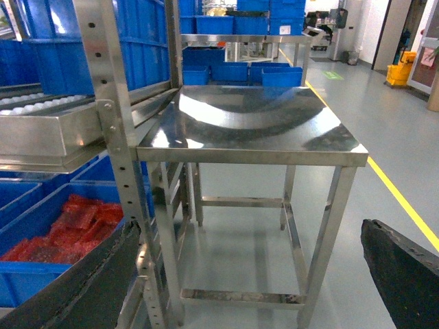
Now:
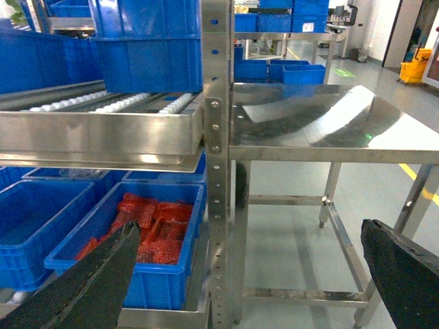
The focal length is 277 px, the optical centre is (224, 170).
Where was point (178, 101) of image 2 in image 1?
hidden
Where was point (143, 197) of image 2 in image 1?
[89, 198]
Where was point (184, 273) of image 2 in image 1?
hidden
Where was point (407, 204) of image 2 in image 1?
[327, 204]
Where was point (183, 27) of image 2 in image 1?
hidden
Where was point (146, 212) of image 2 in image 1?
[87, 213]
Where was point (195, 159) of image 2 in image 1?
[83, 160]
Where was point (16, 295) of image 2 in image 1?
out of view
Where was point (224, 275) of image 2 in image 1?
[152, 276]
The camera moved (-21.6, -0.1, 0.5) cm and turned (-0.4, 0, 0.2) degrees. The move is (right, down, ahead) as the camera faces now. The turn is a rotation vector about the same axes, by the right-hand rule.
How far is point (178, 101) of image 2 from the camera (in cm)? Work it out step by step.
In image 1: hidden, so can't triangulate
Depth ≈ 73.3 cm
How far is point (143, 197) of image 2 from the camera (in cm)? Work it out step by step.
In image 1: (89, 198)
Lens distortion: small
Without the rotation = (89, 198) rotated by (0.4, 0, -0.2) degrees = (89, 197)
Disparity in x = 89 - 143 = -54 px
Pixels from centre = 89 - 224 = -135 px
Depth = (focal length * move right - pixels from centre * move ahead) / disparity = (277 * (-21.6) - (-135) * 0.5) / (-54) = (-5983.2 - (-67.5)) / (-54) = -5915.7 / (-54) = 109.5 cm
